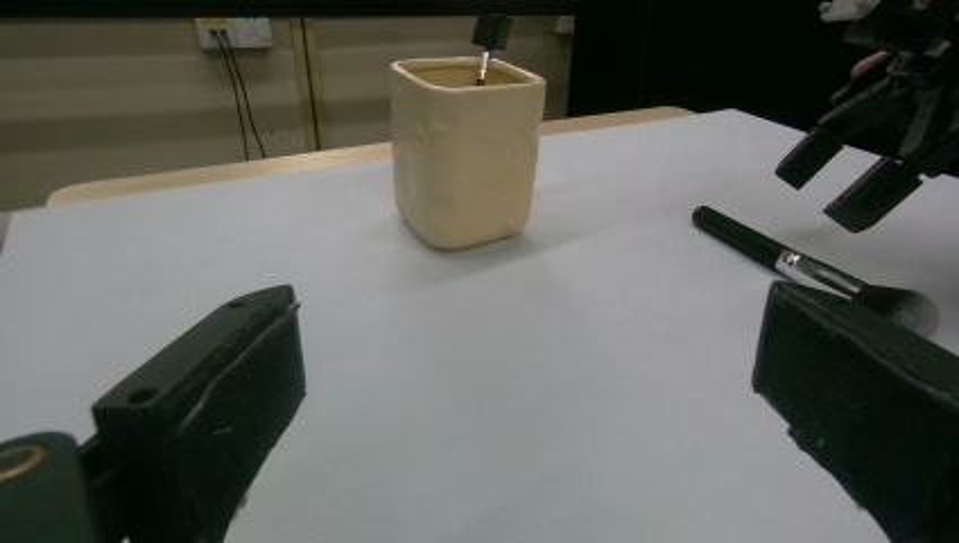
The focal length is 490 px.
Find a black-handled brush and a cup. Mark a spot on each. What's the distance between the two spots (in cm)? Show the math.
Black-handled brush: pixel (903, 306), depth ~ 27.2 cm
Cup: pixel (464, 125), depth ~ 28.1 cm
Offset across the image ~ 26.6 cm
Depth offset = 28.1 - 27.2 = 0.9 cm
Straight-line distance = sqrt(offset across the image**2 + depth offset**2) = sqrt(26.6**2 + 0.9**2) = 26.6 cm
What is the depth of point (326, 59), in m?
1.41
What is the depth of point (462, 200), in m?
0.31
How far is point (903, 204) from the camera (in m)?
0.45
